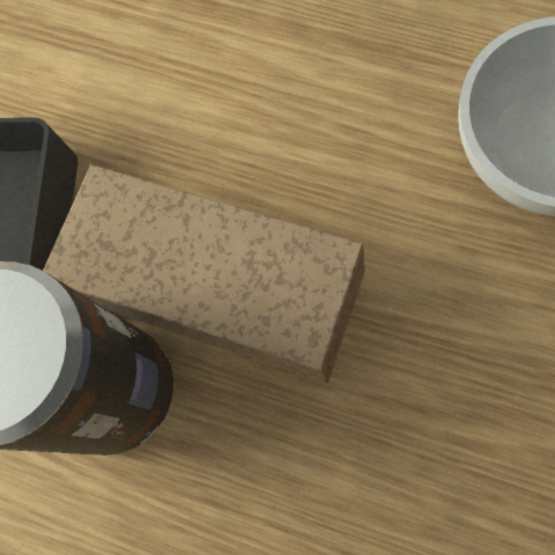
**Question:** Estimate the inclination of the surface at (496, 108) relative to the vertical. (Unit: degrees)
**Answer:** 50

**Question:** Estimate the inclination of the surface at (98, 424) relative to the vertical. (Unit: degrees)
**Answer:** 0

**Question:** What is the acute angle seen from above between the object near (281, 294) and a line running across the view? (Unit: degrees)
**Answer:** 19

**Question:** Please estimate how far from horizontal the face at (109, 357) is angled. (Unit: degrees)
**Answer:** 90

